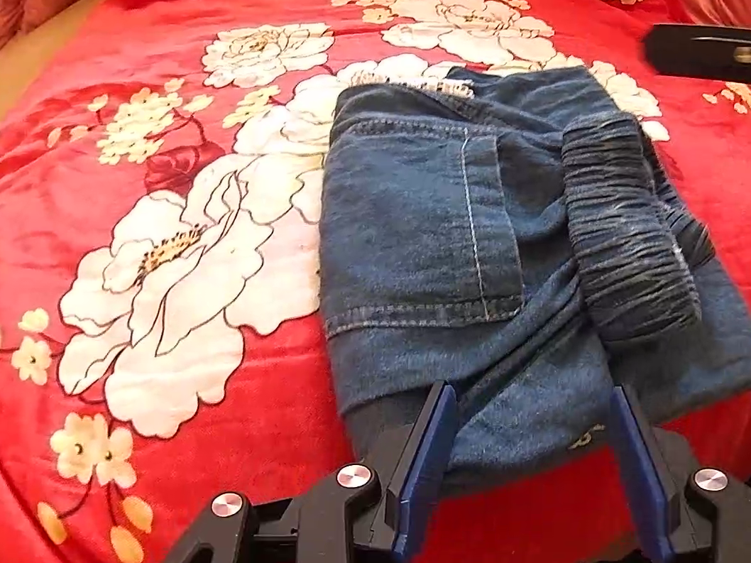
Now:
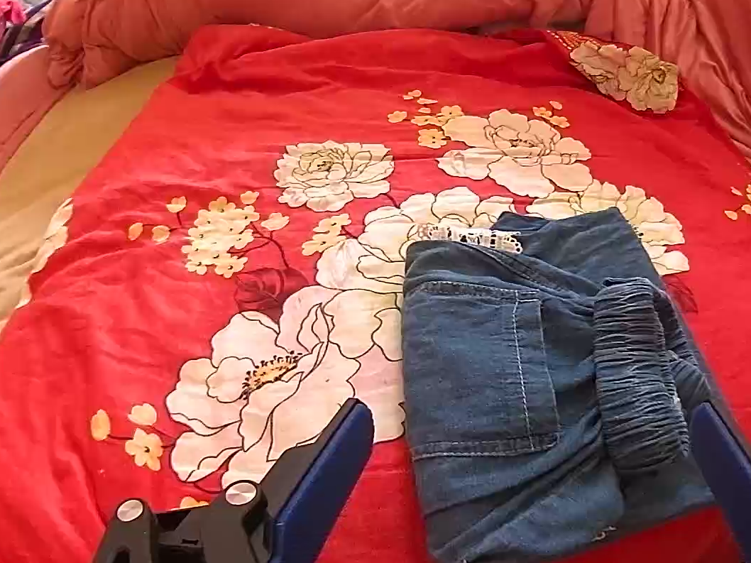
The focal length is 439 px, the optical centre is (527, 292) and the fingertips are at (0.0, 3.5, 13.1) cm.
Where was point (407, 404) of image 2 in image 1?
[323, 266]
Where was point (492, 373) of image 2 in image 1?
[432, 215]
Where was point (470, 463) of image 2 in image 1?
[402, 337]
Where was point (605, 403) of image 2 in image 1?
[583, 249]
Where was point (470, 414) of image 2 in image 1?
[401, 269]
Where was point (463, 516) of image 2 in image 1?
[393, 413]
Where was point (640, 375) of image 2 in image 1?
[628, 214]
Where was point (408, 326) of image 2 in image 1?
[330, 174]
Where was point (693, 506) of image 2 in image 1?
[700, 398]
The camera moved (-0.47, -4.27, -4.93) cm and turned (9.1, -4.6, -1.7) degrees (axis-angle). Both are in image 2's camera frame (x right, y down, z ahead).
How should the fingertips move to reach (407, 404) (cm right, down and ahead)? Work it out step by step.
In image 1: (323, 266)
Lens distortion: too large to triangulate
Estimated depth ≈ 20.2 cm
Right of the camera ≈ -5.8 cm
Down from the camera ≈ 5.4 cm
From the fingertips = (right, down, depth) - fingertips = (-5.8, 5.4, 20.2) - (0.0, 3.5, 13.1) = (-5.8, 1.9, 7.1) cm
Between the fingers? no
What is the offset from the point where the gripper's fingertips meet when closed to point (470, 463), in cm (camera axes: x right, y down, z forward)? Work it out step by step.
In image 1: (402, 337)
Lens distortion: too large to triangulate
Estimated depth ≈ 17.5 cm
Right of the camera ≈ -2.4 cm
Down from the camera ≈ 7.2 cm
From the fingertips = (right, down, depth) - fingertips = (-2.4, 7.2, 17.5) - (0.0, 3.5, 13.1) = (-2.4, 3.7, 4.4) cm
Between the fingers? no
